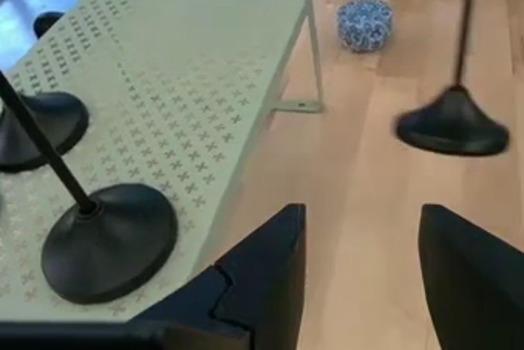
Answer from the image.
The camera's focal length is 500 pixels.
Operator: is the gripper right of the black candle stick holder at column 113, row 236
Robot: Yep
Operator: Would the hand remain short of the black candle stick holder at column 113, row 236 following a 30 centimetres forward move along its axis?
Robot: Nope
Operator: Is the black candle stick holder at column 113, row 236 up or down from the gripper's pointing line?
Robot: Down
